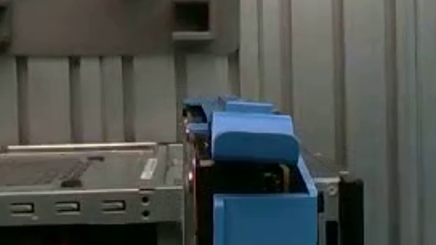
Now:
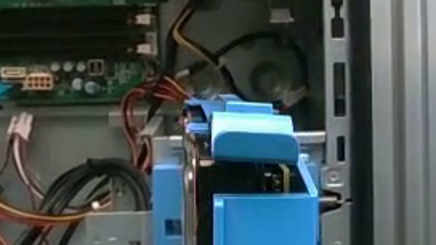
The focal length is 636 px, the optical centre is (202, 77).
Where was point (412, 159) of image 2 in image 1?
out of view
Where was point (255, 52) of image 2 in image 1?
out of view
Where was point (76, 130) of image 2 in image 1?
out of view
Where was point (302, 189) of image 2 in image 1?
on the gripper
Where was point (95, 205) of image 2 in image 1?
out of view
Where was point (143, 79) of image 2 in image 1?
out of view
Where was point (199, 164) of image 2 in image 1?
on the gripper
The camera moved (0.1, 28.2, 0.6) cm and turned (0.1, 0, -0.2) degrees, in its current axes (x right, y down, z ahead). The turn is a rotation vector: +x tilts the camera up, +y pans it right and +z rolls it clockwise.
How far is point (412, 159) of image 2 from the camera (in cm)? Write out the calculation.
Same point in image 1: out of view, so can't triangulate
Estimated depth: about 48.2 cm
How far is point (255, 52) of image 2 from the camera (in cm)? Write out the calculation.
Same point in image 1: out of view, so can't triangulate
Estimated depth: about 47.0 cm
